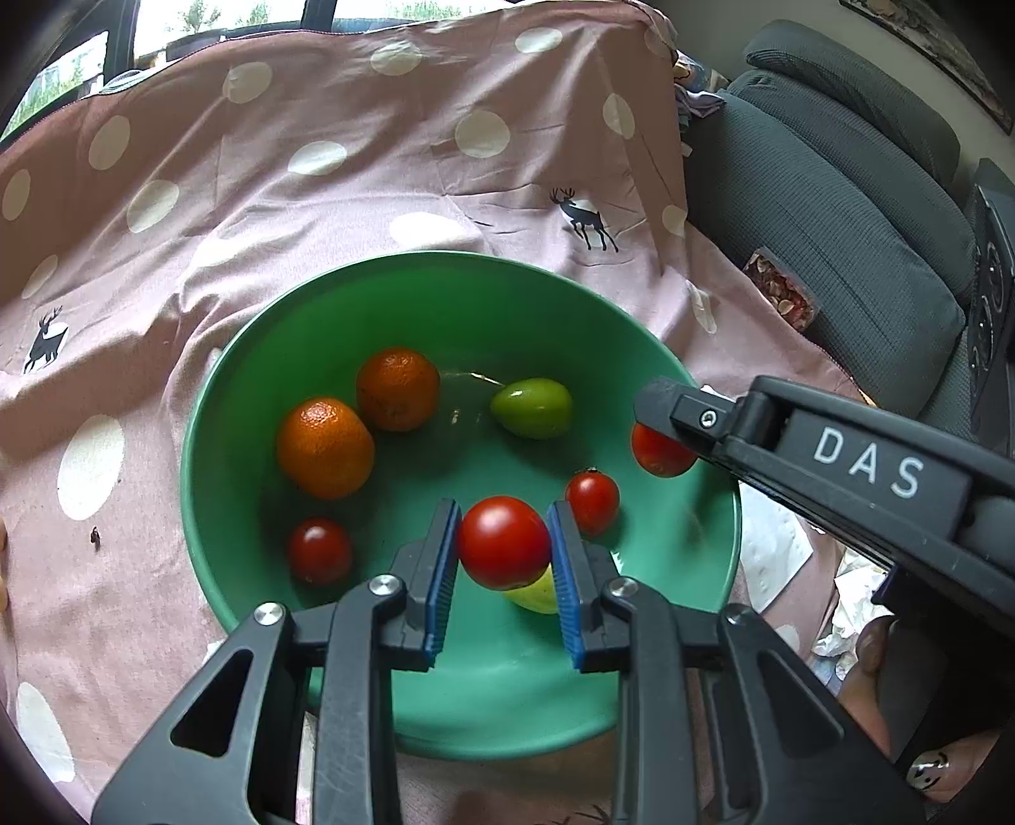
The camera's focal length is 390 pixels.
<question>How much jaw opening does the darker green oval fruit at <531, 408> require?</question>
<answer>4.4 cm</answer>
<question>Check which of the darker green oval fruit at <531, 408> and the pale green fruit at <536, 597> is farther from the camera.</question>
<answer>the darker green oval fruit</answer>
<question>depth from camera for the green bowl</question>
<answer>13.5 cm</answer>
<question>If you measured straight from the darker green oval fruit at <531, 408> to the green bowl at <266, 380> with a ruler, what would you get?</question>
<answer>12.6 cm</answer>
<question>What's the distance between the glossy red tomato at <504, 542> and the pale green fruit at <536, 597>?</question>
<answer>5.4 cm</answer>
